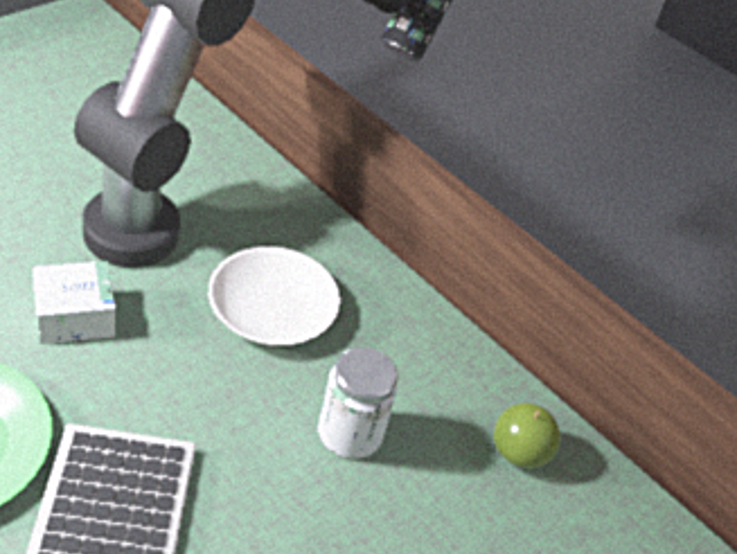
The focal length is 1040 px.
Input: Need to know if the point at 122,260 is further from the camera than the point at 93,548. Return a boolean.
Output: True
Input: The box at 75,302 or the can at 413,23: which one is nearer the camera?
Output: The box
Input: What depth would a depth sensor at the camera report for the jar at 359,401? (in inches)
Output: Approx. 39.9 inches
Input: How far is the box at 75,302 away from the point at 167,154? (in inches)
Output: Approx. 7.4 inches
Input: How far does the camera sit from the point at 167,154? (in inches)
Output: Approx. 44.3 inches
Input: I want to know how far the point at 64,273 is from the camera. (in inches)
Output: Approx. 44.1 inches
